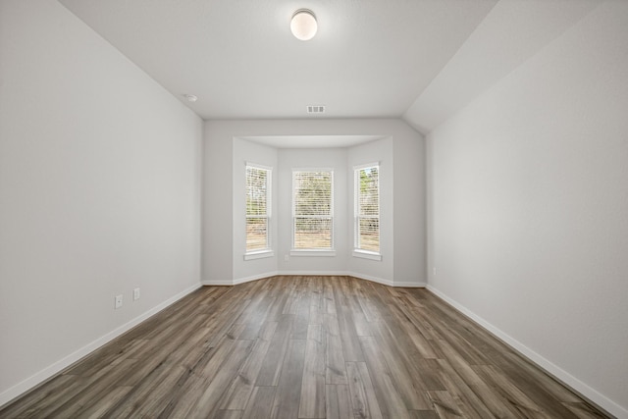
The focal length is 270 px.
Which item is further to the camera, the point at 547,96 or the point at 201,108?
the point at 201,108

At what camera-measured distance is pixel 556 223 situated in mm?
2043

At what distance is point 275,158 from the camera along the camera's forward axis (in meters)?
5.44

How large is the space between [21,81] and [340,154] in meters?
4.41

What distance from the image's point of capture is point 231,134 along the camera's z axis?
4.65 metres

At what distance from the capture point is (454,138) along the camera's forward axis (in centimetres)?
363

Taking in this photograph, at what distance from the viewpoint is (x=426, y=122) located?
4203mm

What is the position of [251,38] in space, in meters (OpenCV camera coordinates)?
(-0.58, -1.58, 2.52)

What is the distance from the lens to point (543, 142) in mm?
2170

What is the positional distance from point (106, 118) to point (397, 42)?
2815 mm

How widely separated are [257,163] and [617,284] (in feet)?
15.4

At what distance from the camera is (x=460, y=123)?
11.4 feet

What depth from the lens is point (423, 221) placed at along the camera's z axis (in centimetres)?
457

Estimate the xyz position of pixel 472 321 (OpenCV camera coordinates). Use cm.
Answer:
(179, 127, 308)

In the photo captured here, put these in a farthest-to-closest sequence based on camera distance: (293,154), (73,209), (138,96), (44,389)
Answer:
(293,154) > (138,96) > (73,209) > (44,389)

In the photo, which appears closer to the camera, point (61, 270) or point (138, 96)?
point (61, 270)

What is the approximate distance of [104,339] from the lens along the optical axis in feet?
8.19

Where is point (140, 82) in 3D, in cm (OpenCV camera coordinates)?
(-193, -141, 304)

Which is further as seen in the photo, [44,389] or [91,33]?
[91,33]

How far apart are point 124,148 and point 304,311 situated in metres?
2.67

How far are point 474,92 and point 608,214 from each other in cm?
189

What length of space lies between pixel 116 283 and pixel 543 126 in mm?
4030

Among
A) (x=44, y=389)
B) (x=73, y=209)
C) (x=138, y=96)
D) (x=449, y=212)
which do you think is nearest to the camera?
(x=44, y=389)
